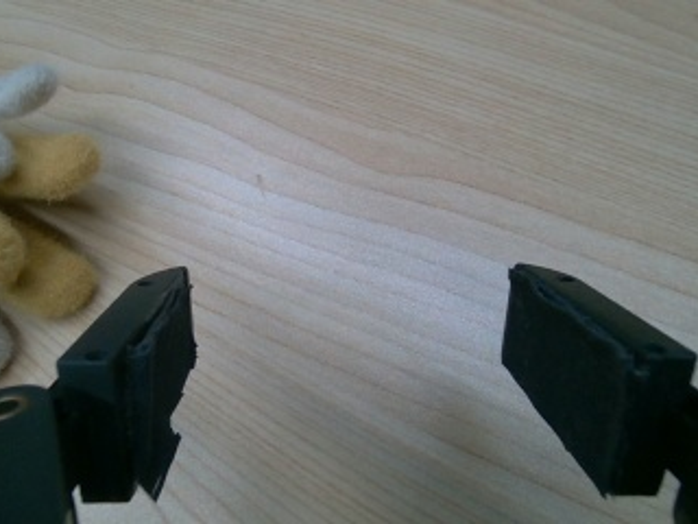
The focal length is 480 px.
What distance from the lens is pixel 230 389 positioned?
0.130 metres

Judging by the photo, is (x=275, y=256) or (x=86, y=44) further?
(x=86, y=44)

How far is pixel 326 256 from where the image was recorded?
14.8 centimetres

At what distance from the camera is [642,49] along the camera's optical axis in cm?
18.1

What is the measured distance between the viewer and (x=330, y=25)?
0.644 ft

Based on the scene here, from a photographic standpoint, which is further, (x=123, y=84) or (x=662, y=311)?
(x=123, y=84)

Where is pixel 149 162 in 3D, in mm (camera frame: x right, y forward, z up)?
(-73, 167, 36)

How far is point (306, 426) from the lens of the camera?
125mm

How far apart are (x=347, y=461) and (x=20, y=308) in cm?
11.3

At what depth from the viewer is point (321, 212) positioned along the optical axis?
0.155 metres

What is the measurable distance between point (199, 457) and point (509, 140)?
5.45 inches

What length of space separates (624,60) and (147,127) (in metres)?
0.178

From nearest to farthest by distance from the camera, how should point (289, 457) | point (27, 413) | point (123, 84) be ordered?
point (27, 413)
point (289, 457)
point (123, 84)

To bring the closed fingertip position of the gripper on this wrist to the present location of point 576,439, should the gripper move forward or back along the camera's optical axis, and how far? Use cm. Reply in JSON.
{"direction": "back", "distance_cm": 3.5}

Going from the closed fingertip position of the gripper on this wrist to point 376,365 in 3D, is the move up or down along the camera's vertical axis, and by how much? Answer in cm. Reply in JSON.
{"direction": "down", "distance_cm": 2.2}

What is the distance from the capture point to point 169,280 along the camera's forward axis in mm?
88

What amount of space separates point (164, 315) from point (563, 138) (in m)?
0.144

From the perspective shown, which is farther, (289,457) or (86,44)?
(86,44)

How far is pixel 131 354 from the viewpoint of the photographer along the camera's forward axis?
0.215 feet

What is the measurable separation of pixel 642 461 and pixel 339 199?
11.0cm

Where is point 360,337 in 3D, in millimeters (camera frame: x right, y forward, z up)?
(3, 136, -21)

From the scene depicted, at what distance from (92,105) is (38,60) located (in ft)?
0.148

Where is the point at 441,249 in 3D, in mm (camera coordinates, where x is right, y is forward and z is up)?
(28, 148, 4)

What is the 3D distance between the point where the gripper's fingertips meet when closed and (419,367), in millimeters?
36

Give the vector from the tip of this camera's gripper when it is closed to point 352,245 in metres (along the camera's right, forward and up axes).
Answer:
(0.002, 0.037, 0.012)

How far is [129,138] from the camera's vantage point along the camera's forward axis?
0.173m

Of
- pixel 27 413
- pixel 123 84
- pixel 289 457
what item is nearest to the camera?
pixel 27 413
